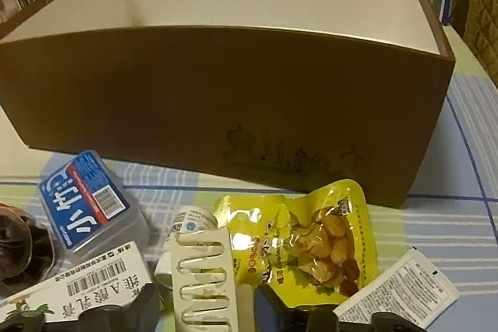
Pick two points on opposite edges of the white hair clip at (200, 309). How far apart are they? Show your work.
Real size: about 2.4 cm
Edges: (174, 311), (237, 307)
Size in pixels = sqrt((237 - 174)^2 + (311 - 307)^2) = 63 px
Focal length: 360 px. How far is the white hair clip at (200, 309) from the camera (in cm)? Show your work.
Depth = focal length * real size / size in pixels = 360 * 2.4 / 63 = 13.7 cm
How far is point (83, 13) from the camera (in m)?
0.350
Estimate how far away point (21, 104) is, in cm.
26.9
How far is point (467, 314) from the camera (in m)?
0.166
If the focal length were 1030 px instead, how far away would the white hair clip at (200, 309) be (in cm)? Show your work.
Depth = focal length * real size / size in pixels = 1030 * 2.4 / 63 = 39.2 cm
